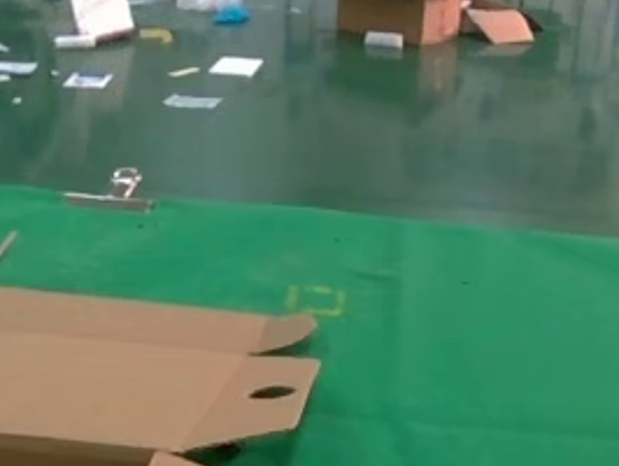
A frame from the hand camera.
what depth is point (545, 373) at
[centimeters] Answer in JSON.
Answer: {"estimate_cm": 55.4}
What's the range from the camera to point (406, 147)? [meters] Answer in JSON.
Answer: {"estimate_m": 2.984}
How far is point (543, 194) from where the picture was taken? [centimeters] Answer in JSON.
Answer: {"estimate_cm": 269.2}
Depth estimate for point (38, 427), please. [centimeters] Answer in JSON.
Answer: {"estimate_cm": 41.4}
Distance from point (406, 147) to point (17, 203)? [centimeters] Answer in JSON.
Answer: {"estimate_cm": 231.2}
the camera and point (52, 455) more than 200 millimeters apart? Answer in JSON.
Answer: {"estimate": true}
